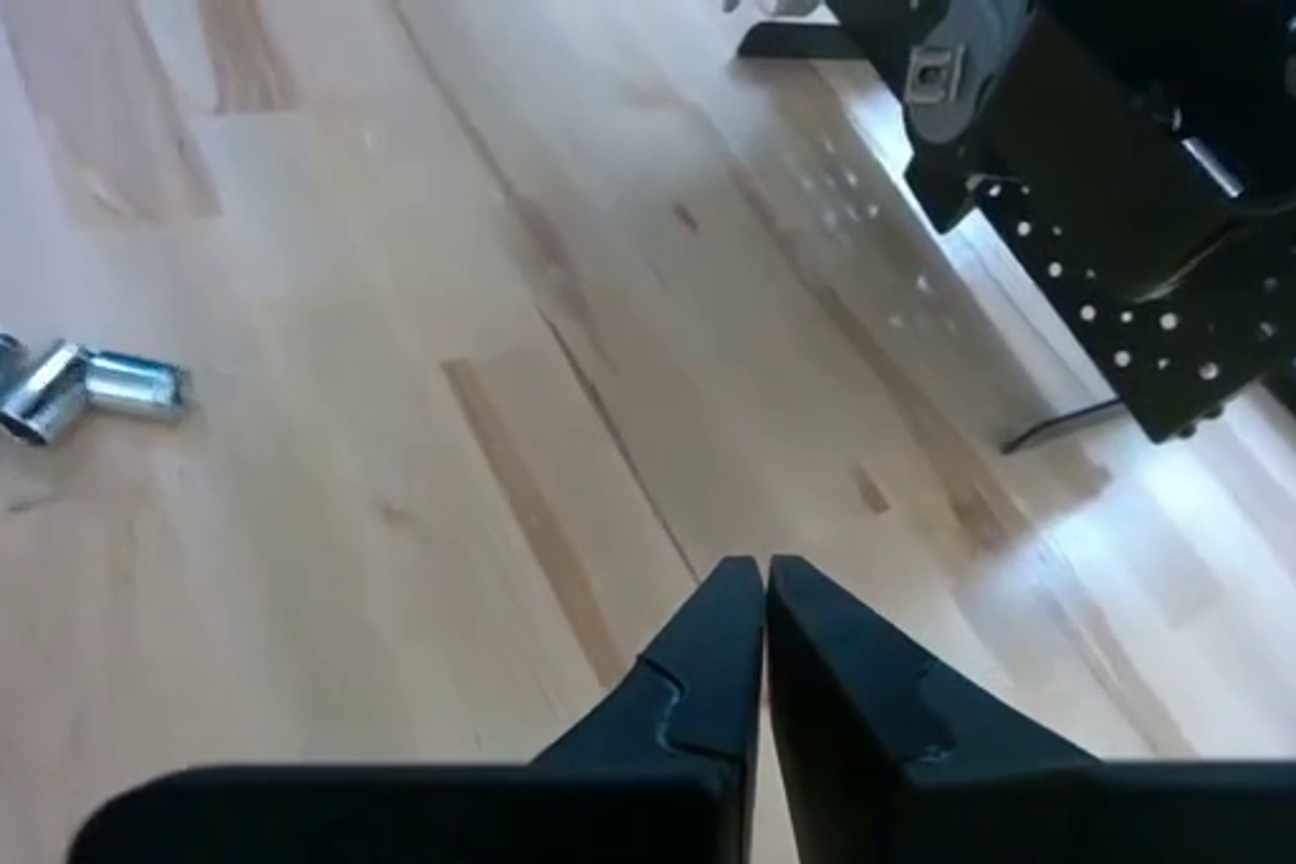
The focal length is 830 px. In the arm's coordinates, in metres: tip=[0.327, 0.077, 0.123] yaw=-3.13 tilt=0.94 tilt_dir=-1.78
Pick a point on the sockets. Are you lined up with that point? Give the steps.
Sockets: at (44, 380)
Going straight down, the gripper lands at: (594, 775)
Offset right in the picture ≈ -0.159 m
Offset up in the picture ≈ 0.088 m
Picture right, in the arm's axes = (cos(yaw), sin(yaw)) = (cos(-3.13), sin(-3.13)) = (-1.000, -0.012)
Picture up, in the arm's axes = (-sin(yaw), cos(yaw)) = (0.012, -1.000)
Move = offset right × picture right + offset up × picture up = -0.159 × (-1.000, -0.012) + 0.088 × (0.012, -1.000) = (0.160, -0.086) m
New position = tip + move = (0.327, 0.077) + (0.160, -0.086) = (0.487, -0.009) m
Length of the move = √(0.160² + (-0.086)²) = 0.182 m
Lined up (within 0.02 m)? 0.182 ≥ 0.02, so no
